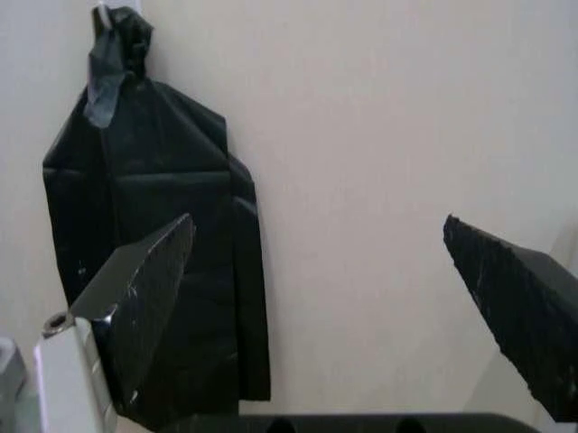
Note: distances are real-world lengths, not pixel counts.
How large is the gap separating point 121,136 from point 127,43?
8.2cm

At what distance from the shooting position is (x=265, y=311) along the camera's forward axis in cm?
41.5

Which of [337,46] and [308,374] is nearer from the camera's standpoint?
[337,46]

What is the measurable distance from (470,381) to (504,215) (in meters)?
0.20

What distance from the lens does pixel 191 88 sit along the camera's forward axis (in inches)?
15.01

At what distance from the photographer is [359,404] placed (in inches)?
18.62

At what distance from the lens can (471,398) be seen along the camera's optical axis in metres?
0.45

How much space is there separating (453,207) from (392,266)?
0.10 meters

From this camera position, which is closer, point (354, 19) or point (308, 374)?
point (354, 19)

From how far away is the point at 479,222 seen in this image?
15.25 inches

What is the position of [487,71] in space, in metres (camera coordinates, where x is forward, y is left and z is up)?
(0.345, -0.242, 0.131)

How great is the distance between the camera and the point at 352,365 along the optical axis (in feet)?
1.50

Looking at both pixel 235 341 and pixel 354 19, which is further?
pixel 235 341

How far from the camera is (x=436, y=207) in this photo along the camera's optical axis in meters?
0.39

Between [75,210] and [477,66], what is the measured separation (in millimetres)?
541

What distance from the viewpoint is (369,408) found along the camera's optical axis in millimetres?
476

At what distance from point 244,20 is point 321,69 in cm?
10.4

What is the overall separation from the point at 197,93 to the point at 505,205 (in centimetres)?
41.8

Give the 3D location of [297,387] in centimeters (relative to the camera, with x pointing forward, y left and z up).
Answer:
(47.5, -2.1, -20.7)

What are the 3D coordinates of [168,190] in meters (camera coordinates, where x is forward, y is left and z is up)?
(0.369, 0.147, 0.026)

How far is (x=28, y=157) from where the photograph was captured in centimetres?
42.3
